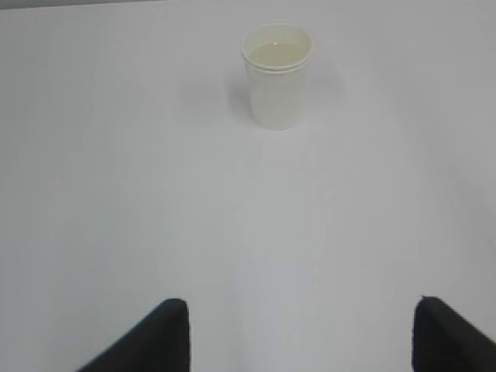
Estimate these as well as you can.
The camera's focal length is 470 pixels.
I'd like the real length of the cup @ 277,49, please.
104 mm
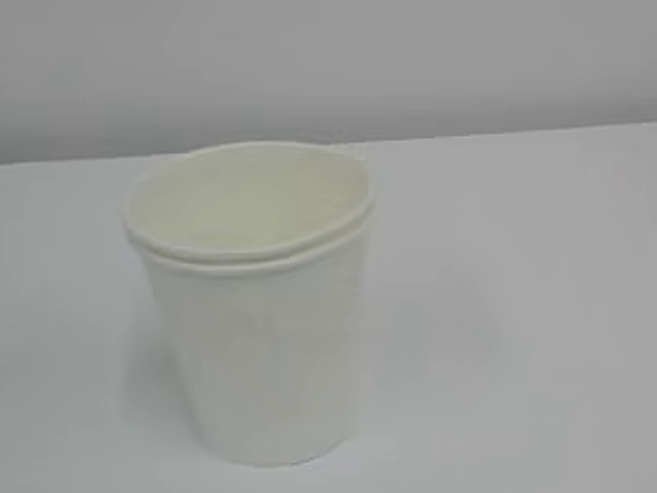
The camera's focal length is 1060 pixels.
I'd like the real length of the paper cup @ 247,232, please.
102 mm
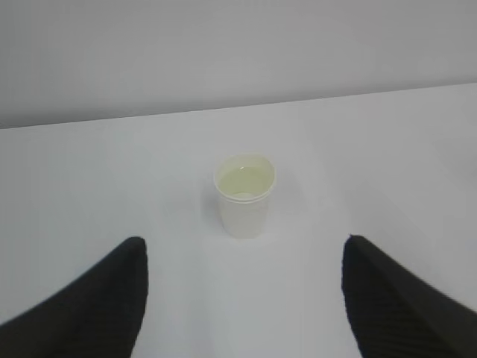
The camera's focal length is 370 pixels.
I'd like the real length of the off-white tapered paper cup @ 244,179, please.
100 mm
